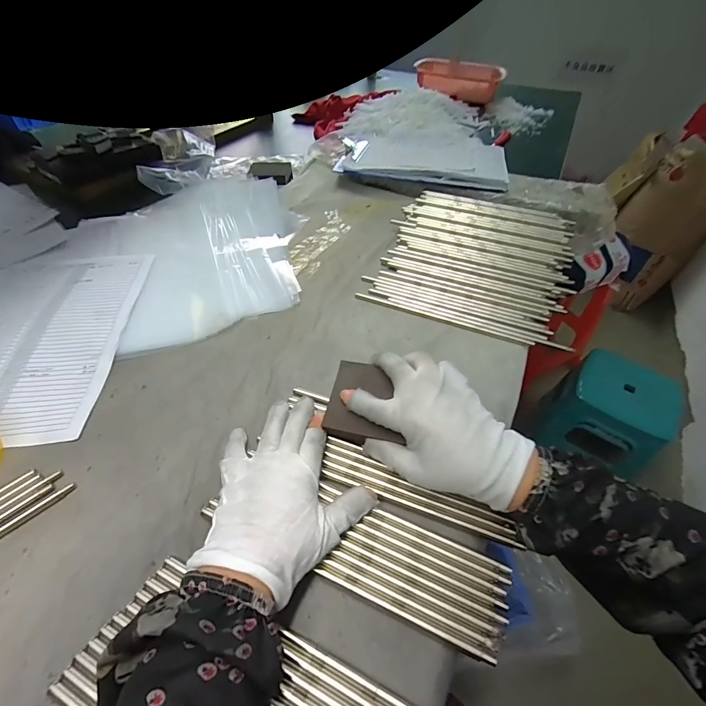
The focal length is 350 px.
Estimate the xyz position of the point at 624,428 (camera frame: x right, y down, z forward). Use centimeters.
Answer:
(69.0, 19.3, 89.8)

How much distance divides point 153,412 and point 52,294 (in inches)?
10.15

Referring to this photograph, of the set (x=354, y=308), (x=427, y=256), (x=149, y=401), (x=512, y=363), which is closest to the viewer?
(x=149, y=401)

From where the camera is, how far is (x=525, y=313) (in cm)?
45.0

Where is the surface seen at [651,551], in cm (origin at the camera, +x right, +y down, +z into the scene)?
(18.7, 12.4, 22.1)

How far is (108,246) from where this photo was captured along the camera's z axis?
1.749 ft

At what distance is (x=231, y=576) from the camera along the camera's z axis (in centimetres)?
20.3

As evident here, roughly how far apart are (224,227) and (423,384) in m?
0.462

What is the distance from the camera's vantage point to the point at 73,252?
0.522 m

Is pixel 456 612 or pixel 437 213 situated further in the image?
pixel 437 213

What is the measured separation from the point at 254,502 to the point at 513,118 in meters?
1.277

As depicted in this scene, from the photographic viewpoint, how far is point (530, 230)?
531mm

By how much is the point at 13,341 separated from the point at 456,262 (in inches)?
21.85

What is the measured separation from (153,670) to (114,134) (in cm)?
87.6

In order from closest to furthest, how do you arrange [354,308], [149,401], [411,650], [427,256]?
[411,650]
[149,401]
[354,308]
[427,256]

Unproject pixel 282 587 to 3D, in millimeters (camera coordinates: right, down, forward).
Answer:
(-43, 143, 216)

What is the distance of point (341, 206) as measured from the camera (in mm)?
660

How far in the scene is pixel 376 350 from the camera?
16.10 inches

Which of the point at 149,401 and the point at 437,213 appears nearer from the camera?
the point at 149,401

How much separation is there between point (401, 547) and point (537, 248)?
44.9cm

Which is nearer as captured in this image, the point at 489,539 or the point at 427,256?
the point at 489,539

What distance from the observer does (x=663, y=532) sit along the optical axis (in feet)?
0.729

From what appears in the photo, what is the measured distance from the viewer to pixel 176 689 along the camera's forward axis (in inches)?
6.51
